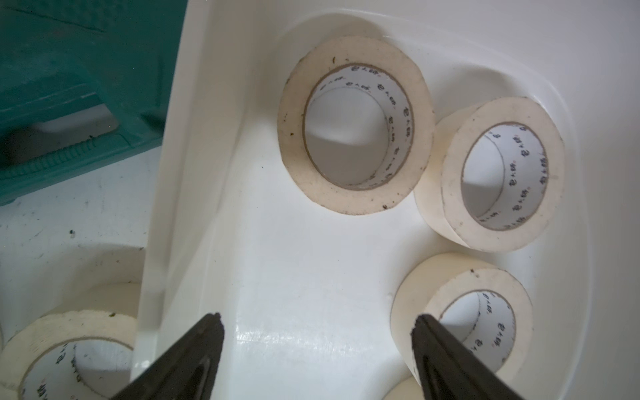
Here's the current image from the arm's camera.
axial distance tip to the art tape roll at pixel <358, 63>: 4.5 in
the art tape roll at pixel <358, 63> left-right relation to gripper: Right
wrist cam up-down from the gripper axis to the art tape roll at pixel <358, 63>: 3.8 in up
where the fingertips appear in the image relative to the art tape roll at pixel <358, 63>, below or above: Below
